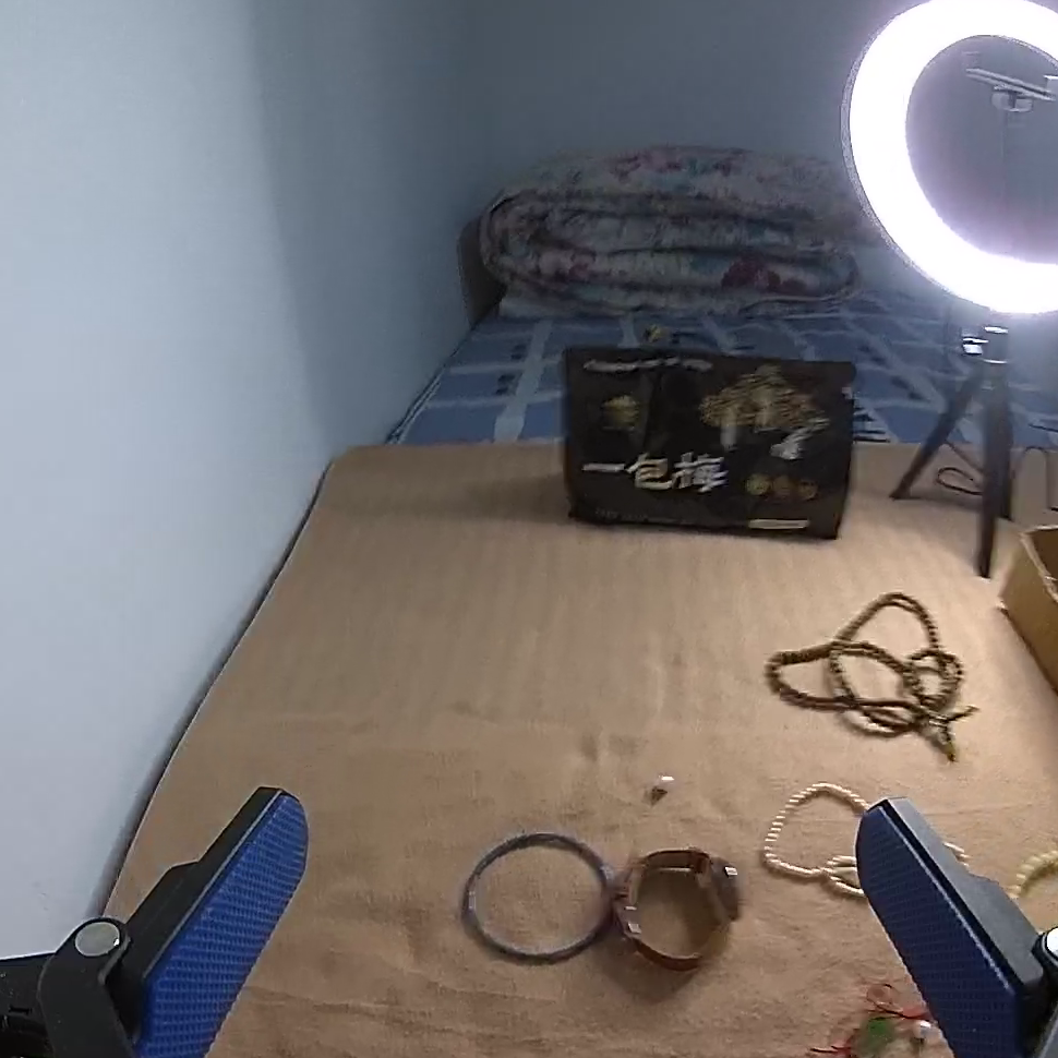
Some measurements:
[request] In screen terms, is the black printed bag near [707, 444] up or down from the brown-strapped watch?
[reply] up
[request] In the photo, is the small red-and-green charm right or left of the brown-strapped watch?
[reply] right
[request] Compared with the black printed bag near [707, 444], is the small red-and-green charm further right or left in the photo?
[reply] right
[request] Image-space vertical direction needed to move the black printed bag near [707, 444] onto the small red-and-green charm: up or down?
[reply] down
